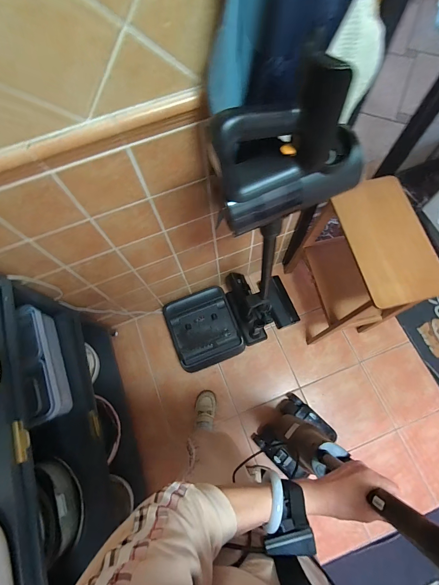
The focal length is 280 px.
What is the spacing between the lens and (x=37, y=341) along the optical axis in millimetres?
783

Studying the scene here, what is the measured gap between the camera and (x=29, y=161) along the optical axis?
0.486 metres

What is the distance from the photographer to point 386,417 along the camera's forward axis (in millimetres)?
1159

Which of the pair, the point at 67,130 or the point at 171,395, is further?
the point at 171,395

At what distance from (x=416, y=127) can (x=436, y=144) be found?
313 mm

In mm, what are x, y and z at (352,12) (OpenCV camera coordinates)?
(177, -371, 378)

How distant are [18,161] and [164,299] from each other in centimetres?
79.9

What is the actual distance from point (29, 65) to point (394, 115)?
2.006 meters

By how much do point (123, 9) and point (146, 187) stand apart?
1.002ft

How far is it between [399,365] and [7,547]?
1391 mm

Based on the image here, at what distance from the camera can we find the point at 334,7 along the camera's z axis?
0.362 metres

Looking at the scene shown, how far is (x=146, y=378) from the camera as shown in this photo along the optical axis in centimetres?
120.6

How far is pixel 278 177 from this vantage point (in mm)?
429

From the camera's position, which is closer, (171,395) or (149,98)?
(149,98)

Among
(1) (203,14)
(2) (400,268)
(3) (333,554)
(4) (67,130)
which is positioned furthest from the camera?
(3) (333,554)

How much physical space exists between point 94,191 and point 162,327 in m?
0.765

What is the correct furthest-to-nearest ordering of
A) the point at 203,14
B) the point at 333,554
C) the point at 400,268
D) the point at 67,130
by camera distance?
1. the point at 333,554
2. the point at 400,268
3. the point at 67,130
4. the point at 203,14

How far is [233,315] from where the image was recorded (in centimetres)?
124.9

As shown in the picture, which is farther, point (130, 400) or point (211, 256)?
point (130, 400)

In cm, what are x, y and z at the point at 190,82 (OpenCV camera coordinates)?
(-4.9, -35.2, 47.6)

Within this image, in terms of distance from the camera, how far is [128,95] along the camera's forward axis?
47.3 centimetres

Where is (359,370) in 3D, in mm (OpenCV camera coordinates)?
(625, 351, 1226)

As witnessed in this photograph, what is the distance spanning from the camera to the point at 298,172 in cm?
42.7
